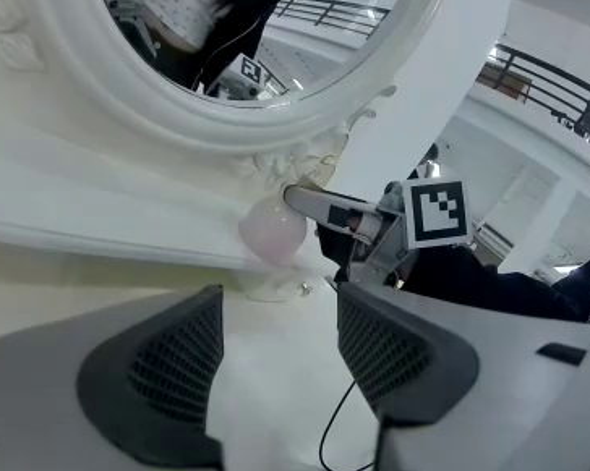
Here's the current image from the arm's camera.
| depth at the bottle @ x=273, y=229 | 27.9 cm. |
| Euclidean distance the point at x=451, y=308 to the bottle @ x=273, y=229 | 21.2 cm. |
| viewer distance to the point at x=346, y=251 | 30.3 cm. |
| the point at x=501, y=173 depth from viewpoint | 276.3 cm. |
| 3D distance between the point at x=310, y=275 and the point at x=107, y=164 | 32.2 cm. |
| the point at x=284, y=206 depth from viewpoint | 28.0 cm. |
